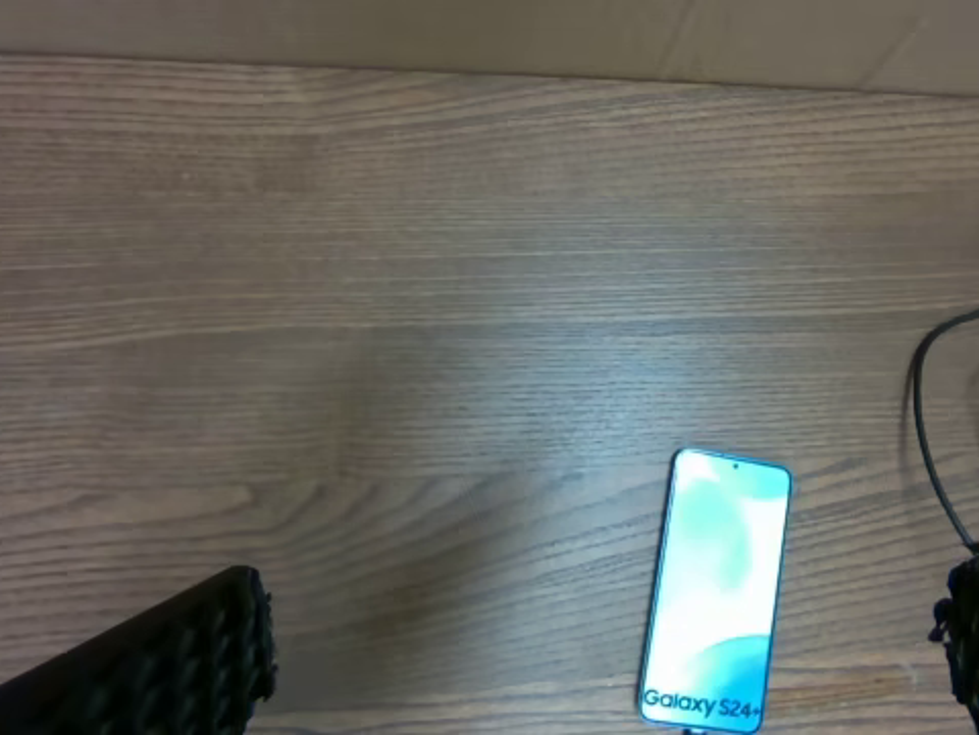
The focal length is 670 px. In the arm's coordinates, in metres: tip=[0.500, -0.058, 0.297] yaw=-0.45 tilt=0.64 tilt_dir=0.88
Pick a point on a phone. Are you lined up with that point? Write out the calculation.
Phone: at (704, 674)
Where the gripper would land if lowered straight down: (495, 509)
Offset right in the picture ≈ 0.123 m
Offset up in the picture ≈ -0.094 m
Picture right, in the arm's axes = (cos(yaw), sin(yaw)) = (cos(-0.45), sin(-0.45)) = (0.900, -0.435)
Picture up, in the arm's axes = (-sin(yaw), cos(yaw)) = (0.435, 0.900)
Move = offset right · picture right + offset up · picture up = 0.123 · (0.900, -0.435) + (-0.094) · (0.435, 0.900) = (0.070, -0.138) m
Goal = tip + move = (0.500, -0.058) + (0.070, -0.138) = (0.570, -0.196) m
Length of the move = √(0.070² + (-0.138)²) = 0.155 m
Lined up (within 0.02 m)? 0.155 ≥ 0.02, so no
